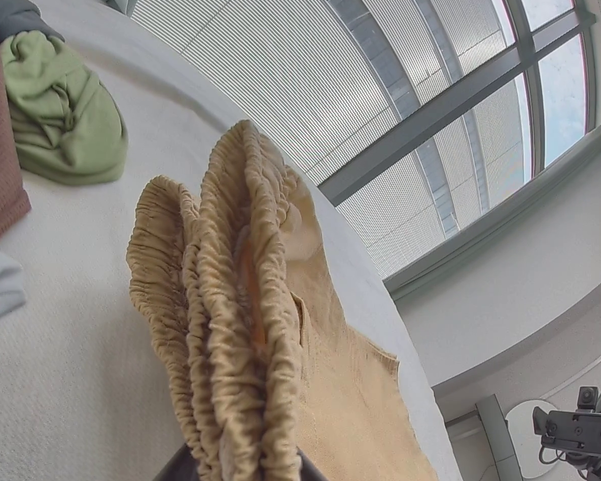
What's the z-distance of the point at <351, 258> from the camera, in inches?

I'd estimate 31.3 inches.

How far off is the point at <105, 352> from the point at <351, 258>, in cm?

Somewhere around 74.9 centimeters.

